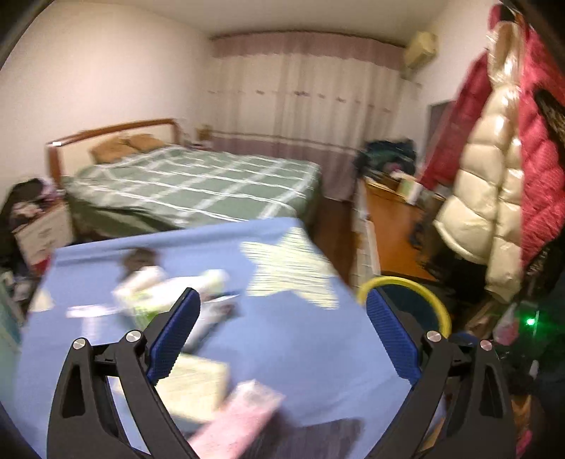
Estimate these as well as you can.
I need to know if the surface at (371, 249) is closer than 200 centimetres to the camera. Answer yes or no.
Yes.
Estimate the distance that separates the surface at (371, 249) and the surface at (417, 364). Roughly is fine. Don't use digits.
Ninety-four centimetres.
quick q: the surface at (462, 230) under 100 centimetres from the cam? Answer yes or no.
Yes.
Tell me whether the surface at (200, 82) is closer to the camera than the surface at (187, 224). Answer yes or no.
No.
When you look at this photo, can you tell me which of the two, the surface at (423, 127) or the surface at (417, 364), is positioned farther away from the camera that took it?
The surface at (423, 127).
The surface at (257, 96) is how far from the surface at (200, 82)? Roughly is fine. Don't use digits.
One hundred one centimetres.
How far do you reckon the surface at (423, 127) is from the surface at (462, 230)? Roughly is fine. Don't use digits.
Two hundred forty centimetres.
